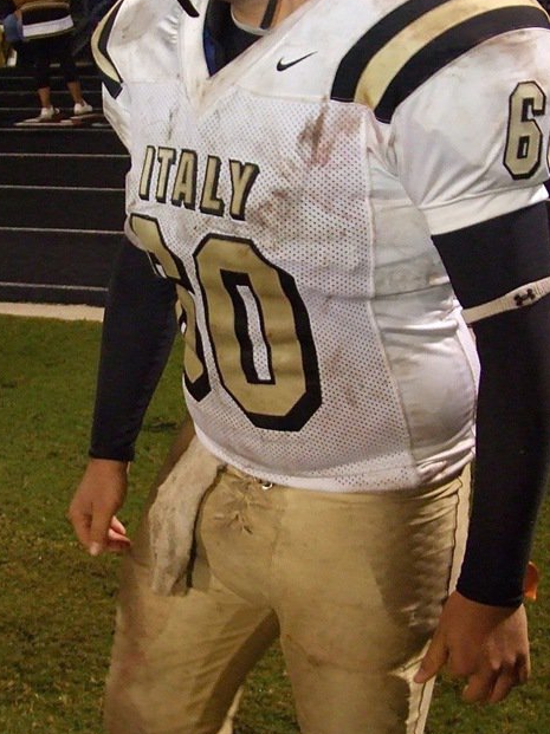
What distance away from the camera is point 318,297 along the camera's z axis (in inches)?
73.2

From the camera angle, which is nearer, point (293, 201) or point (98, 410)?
point (293, 201)

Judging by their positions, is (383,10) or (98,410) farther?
(98,410)

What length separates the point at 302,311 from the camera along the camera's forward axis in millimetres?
1882

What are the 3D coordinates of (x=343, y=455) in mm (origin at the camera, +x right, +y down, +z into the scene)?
(97, 124, 1936)

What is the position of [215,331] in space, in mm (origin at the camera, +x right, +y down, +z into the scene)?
(-87, -53, 1989)

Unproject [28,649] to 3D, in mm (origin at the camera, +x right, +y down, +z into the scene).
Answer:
(-631, 721, 3507)

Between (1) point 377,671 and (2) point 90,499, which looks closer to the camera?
(1) point 377,671

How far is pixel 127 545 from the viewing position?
2275mm

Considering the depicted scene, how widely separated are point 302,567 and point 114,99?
0.81 metres

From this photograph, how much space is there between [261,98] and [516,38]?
351mm

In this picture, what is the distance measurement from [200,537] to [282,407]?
10.3 inches

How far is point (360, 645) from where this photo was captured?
1919 millimetres

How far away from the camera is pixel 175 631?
207cm

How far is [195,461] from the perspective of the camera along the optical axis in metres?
2.11

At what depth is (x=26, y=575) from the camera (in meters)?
3.88

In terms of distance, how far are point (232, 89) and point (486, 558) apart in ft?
2.37

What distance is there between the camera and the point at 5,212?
28.3 feet

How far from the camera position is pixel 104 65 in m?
2.14

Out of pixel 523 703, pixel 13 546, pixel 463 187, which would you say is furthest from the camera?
pixel 13 546

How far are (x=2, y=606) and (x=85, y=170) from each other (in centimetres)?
619

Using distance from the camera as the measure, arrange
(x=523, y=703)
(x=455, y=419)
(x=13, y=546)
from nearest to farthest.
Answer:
(x=455, y=419), (x=523, y=703), (x=13, y=546)

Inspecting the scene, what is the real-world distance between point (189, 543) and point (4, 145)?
9.01m
